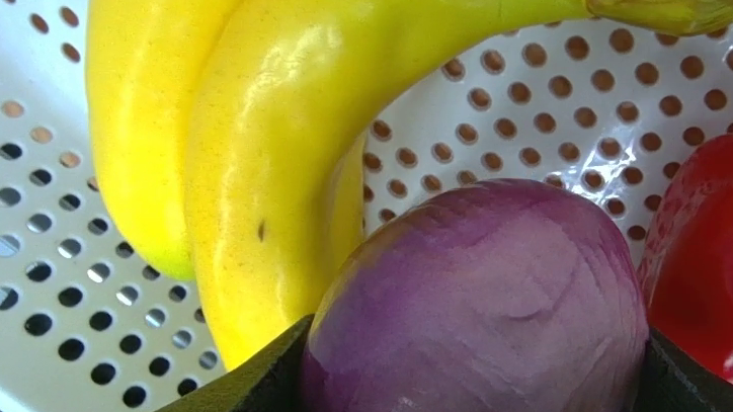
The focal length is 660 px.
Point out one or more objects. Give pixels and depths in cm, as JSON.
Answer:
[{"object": "onion", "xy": [478, 366], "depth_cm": 10.2}]

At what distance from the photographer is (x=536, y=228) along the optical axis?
11.2cm

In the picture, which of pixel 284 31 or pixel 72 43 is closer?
pixel 284 31

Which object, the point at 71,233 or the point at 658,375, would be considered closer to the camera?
the point at 658,375

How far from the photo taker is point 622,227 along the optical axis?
200mm

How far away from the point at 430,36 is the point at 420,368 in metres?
0.06

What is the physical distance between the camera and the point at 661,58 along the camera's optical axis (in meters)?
0.17

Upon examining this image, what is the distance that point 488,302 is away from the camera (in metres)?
0.10

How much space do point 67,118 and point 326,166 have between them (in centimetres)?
12.8

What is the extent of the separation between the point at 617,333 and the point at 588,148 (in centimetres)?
9.7

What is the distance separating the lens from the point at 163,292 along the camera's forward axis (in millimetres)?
227

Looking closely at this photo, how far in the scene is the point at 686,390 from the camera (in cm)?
9.3

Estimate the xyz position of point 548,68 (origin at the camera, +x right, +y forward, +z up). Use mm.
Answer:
(53, 187, 40)

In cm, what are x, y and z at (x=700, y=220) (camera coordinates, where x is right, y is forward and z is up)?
(7.8, 14.4, -0.3)

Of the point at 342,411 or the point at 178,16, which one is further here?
the point at 178,16

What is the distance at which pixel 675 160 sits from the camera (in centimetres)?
18.6

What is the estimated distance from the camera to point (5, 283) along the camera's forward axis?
0.20 metres

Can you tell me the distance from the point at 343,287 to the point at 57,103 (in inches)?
6.14
